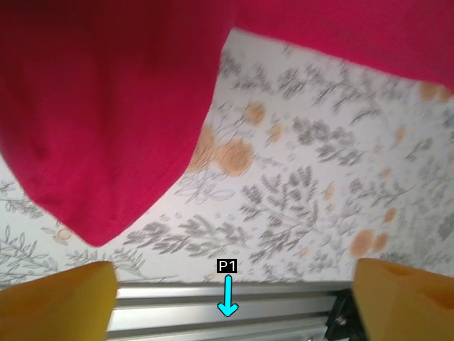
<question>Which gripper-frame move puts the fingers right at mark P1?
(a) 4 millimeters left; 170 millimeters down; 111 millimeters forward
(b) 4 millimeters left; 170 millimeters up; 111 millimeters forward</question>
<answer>a</answer>
